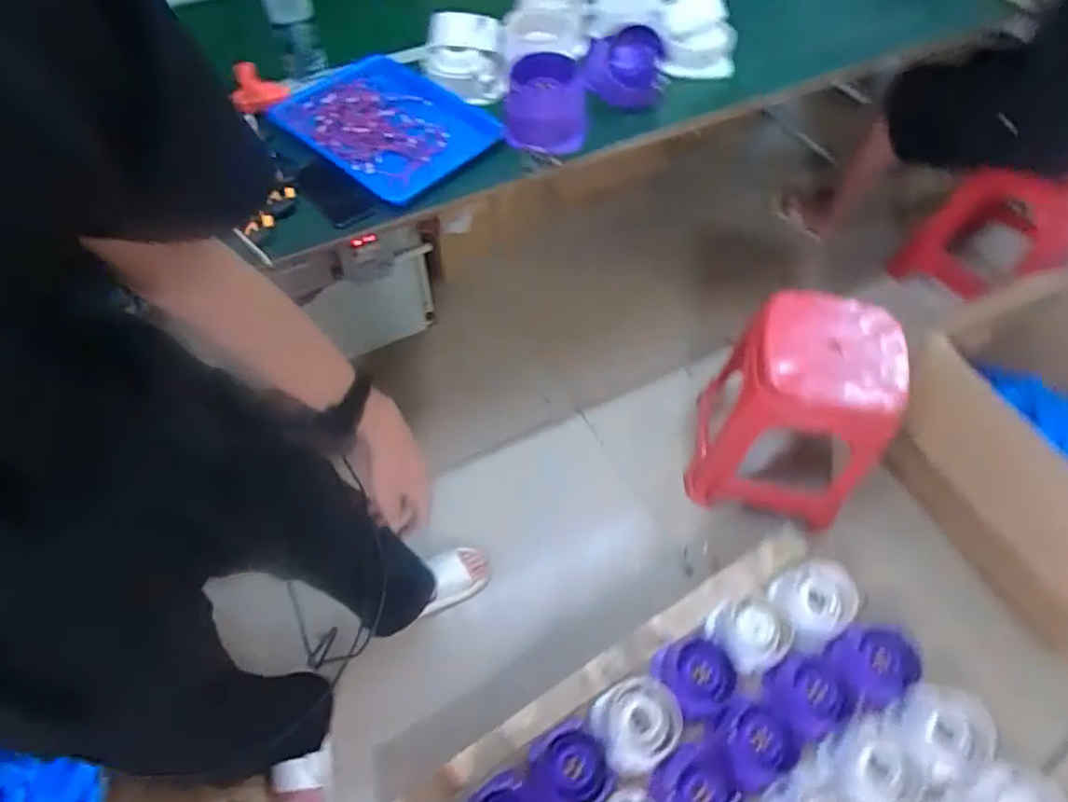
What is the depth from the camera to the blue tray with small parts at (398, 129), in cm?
102.0
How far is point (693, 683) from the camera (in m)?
1.09
